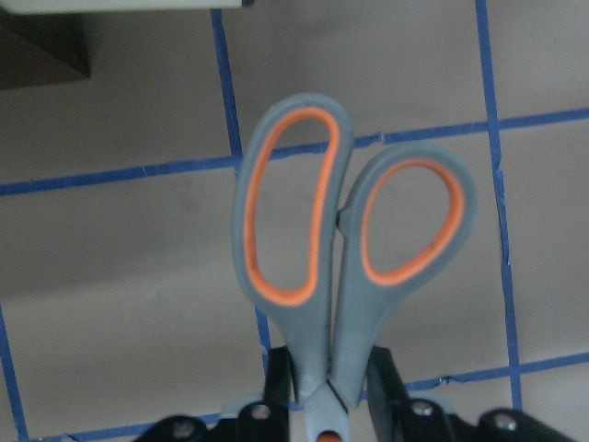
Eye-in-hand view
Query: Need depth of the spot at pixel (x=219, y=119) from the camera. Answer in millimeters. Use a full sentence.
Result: The spot at pixel (x=219, y=119) lies at roughly 386 mm from the camera.
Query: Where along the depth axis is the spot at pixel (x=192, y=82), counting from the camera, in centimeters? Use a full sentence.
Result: From where the picture was taken, the spot at pixel (x=192, y=82) is about 38.2 cm away.
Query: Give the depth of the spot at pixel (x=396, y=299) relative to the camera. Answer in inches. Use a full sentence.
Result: In camera coordinates, the spot at pixel (x=396, y=299) has a depth of 6.0 in.
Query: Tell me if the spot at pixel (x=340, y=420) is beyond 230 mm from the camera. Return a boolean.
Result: false
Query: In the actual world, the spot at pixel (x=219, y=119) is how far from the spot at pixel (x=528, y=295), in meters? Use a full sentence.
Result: Between the spot at pixel (x=219, y=119) and the spot at pixel (x=528, y=295), the distance is 0.340 m.
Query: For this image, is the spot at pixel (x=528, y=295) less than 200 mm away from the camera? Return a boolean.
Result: false
